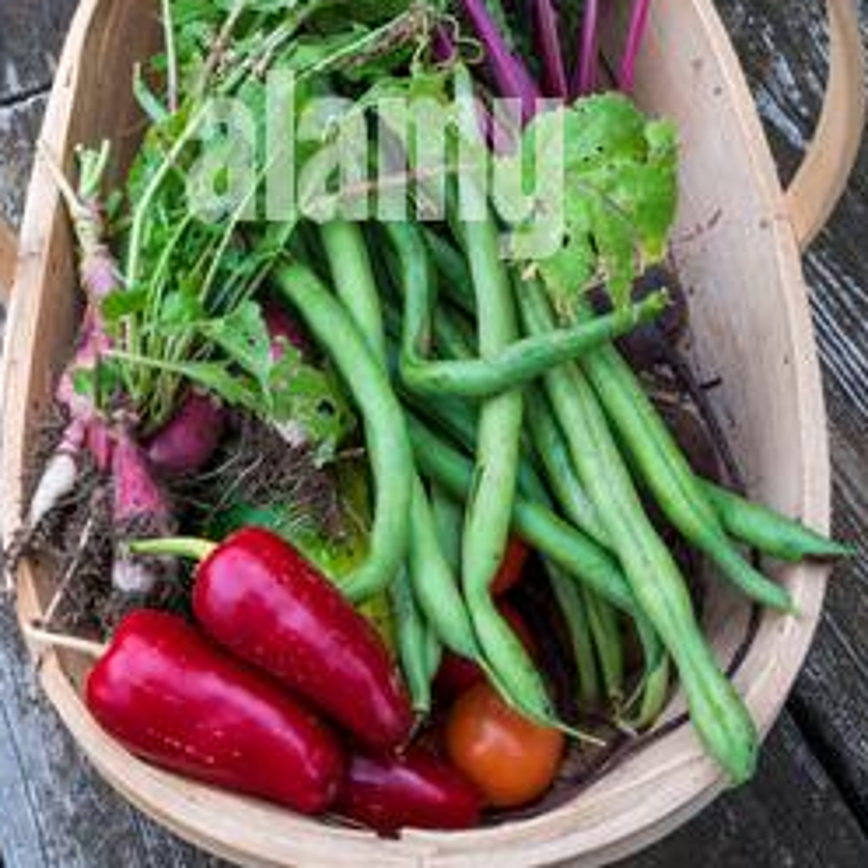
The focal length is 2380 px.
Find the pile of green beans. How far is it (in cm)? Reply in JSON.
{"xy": [526, 470], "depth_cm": 81.6}
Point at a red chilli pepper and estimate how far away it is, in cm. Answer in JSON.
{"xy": [295, 631], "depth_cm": 75.1}
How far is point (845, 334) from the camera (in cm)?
93.7
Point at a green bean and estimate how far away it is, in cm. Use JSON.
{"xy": [495, 460], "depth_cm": 78.7}
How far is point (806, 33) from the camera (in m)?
1.033
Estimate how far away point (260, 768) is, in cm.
74.2
